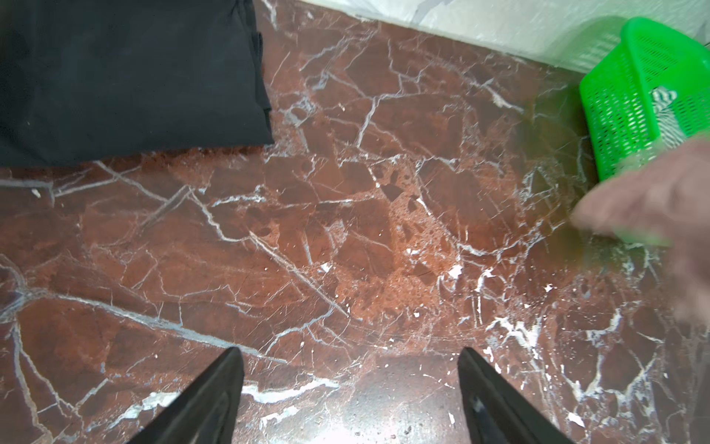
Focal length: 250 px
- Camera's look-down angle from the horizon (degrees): 70
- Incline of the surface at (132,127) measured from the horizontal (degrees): 22
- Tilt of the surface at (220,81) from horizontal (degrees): 2
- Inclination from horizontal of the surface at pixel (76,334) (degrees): 0
